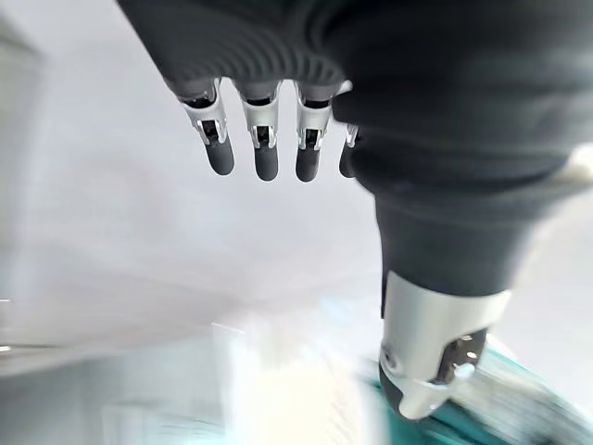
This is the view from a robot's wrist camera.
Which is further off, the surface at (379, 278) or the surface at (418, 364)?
The surface at (379, 278)
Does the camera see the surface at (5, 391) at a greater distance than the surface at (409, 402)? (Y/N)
Y
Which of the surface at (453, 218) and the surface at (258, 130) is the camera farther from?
The surface at (258, 130)
